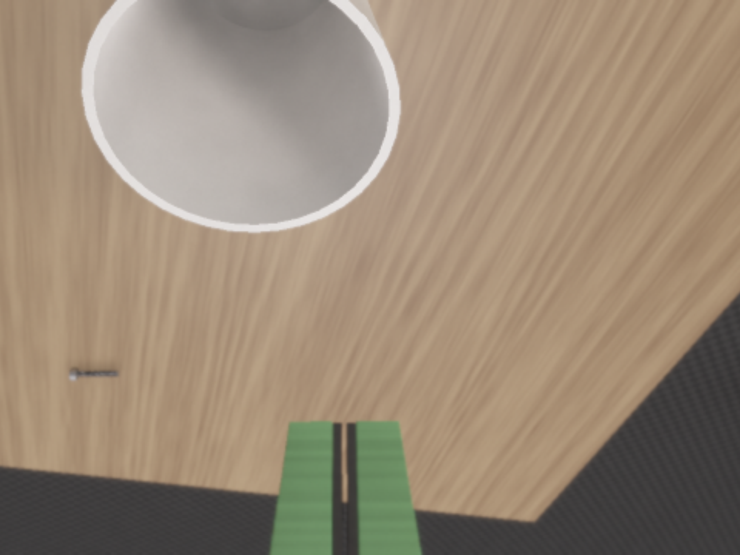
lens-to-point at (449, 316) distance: 44.1 centimeters
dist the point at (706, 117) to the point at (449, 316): 16.9 centimeters
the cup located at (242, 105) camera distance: 27.6 centimeters
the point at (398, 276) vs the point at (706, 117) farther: the point at (398, 276)
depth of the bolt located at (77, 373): 45.4 centimeters
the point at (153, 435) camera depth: 51.3 centimeters
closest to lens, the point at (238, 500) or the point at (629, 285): the point at (629, 285)
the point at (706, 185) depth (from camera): 38.2 centimeters
